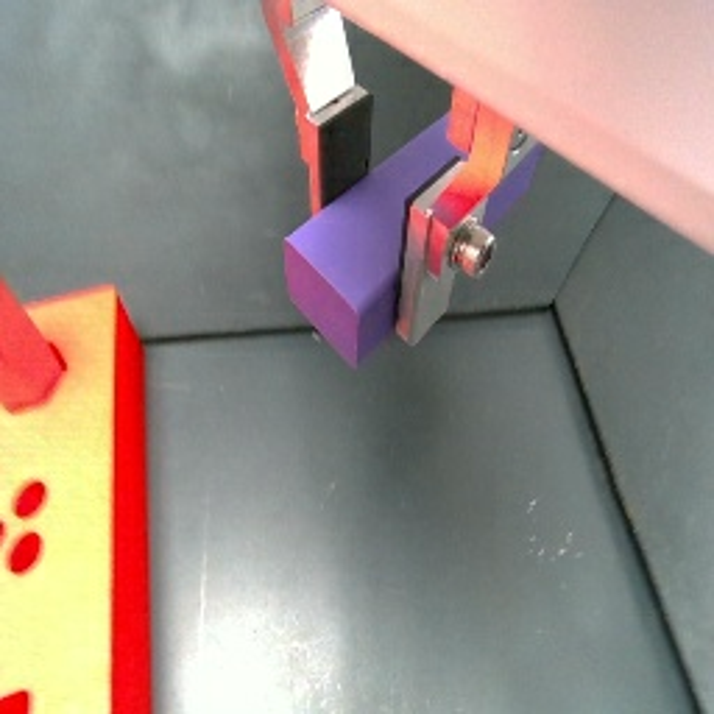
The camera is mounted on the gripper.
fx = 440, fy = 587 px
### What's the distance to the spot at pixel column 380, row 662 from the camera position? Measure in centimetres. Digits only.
22.9

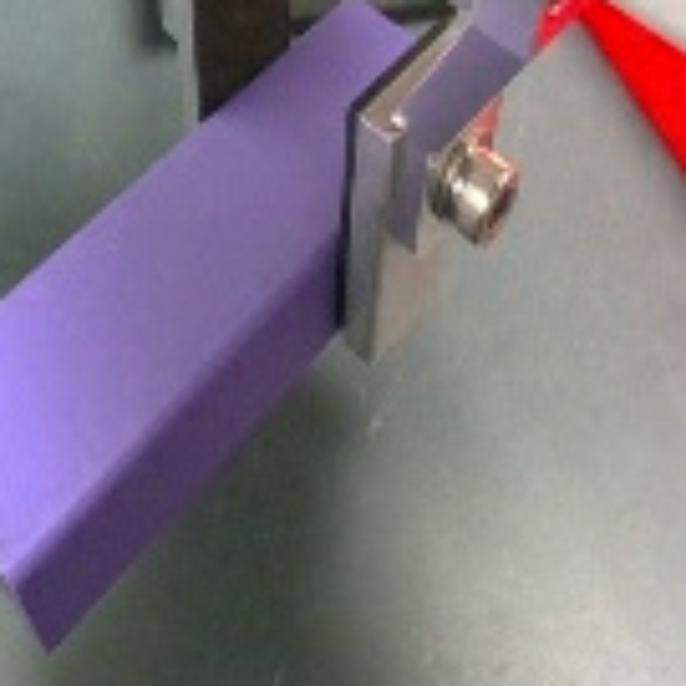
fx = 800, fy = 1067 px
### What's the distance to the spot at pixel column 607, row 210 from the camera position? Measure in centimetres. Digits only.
23.4

